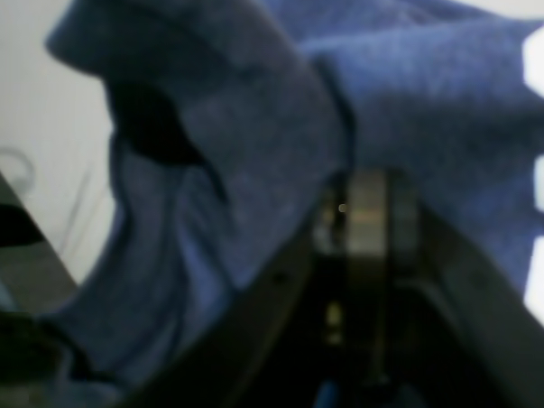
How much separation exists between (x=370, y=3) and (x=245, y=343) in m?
0.12

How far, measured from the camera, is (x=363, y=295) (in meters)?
0.09

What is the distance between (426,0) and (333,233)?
9.4 centimetres

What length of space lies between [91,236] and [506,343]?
0.23m

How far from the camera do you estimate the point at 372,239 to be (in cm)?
8.9

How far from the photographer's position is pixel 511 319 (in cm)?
6.7

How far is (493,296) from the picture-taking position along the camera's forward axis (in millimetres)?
72

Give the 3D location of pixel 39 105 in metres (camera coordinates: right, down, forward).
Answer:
(-0.121, -0.052, 0.300)

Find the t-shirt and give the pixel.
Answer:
[447,134]

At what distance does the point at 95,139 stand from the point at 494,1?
0.636 ft

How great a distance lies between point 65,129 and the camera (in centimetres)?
28.0

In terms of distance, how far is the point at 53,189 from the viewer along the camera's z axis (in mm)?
285

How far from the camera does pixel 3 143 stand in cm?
32.6

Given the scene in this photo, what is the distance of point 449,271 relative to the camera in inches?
3.14

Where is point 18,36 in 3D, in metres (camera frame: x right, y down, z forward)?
(-0.139, -0.094, 0.323)

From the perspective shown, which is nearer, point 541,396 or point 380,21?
point 541,396
